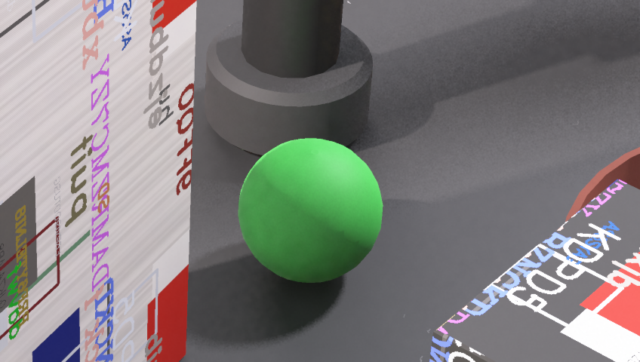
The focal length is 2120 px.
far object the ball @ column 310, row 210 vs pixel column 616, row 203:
ball @ column 310, row 210
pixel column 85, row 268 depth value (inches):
27.6
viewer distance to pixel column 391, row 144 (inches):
36.2
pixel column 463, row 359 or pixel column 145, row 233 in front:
pixel column 463, row 359
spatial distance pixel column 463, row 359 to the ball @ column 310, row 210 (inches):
8.8
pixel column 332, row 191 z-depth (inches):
31.7
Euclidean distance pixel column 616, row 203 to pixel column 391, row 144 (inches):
11.2
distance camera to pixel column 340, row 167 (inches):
32.0
